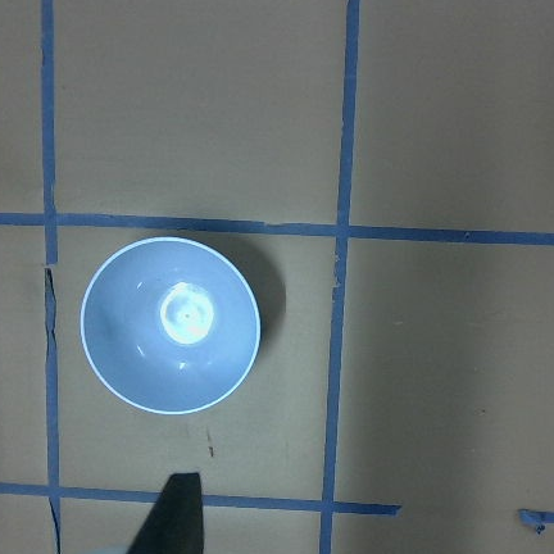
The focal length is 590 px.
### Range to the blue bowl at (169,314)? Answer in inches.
19.6 in.

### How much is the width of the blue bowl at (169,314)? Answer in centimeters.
13.5 cm.

